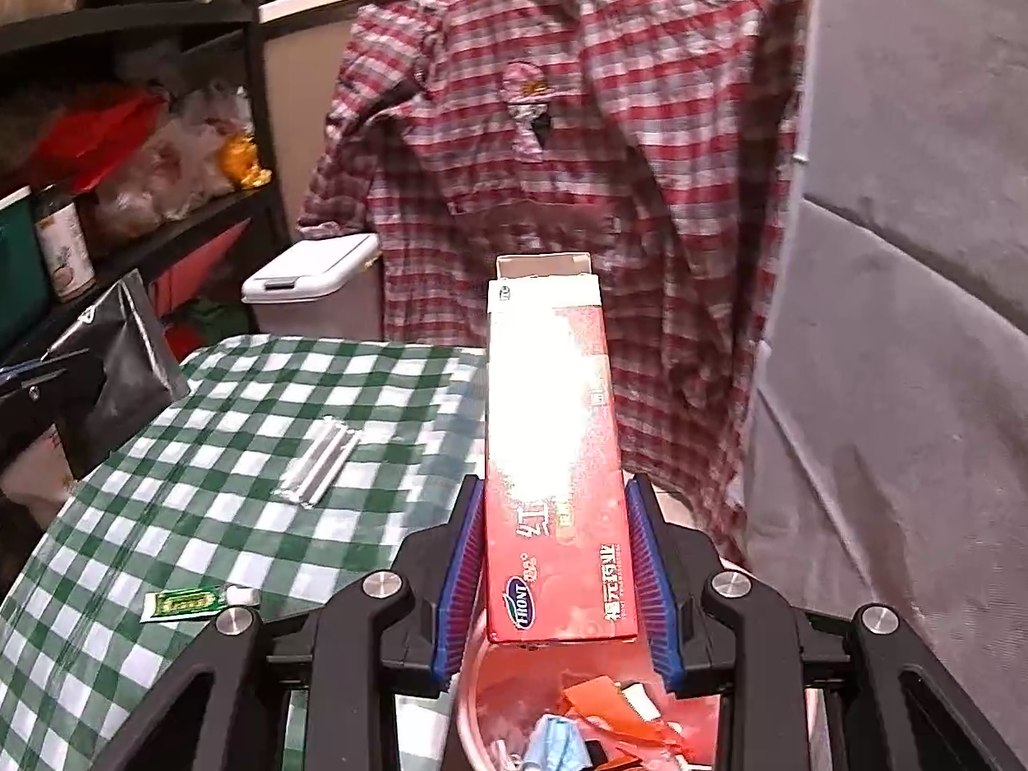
Quick check: the red carton wider than 7 centimetres? True or false?
Answer: False.
How far does the camera sit from the red carton? Round it.
Answer: From the lens, the red carton is about 11 centimetres away.
